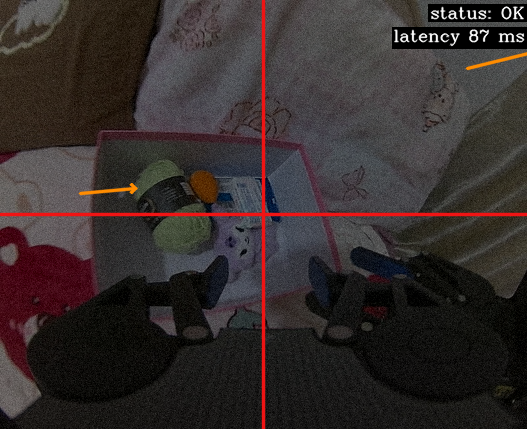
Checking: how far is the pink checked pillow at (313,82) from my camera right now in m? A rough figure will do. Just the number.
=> 0.32
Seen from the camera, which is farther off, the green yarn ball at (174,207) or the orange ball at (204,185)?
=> orange ball
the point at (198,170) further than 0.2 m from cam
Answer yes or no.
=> yes
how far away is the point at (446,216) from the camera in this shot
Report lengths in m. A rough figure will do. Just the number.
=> 0.68
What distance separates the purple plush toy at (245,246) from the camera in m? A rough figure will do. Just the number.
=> 0.33
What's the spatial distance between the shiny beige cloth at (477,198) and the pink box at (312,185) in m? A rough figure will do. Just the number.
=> 0.66
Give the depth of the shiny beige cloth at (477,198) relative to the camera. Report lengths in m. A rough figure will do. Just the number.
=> 0.58
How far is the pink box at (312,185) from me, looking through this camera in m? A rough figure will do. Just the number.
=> 0.35
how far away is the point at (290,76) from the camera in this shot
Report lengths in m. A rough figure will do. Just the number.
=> 0.31
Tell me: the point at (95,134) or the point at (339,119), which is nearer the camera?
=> point at (95,134)
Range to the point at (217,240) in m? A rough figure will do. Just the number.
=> 0.32
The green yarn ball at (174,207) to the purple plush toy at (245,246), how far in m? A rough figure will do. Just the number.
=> 0.11
